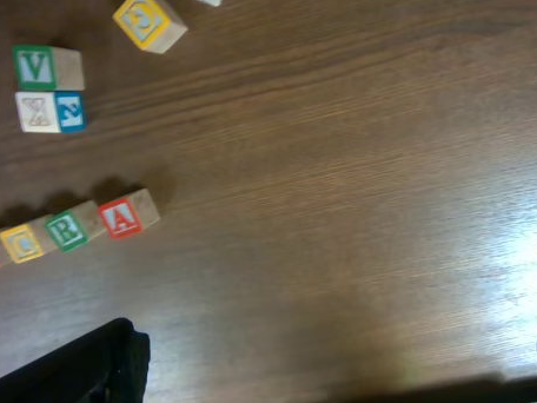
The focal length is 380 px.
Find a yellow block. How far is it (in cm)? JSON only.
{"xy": [19, 240], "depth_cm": 32.3}
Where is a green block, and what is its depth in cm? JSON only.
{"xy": [66, 232], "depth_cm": 31.8}
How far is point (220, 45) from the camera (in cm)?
29.8
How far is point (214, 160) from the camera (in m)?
0.324
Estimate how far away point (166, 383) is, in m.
0.393
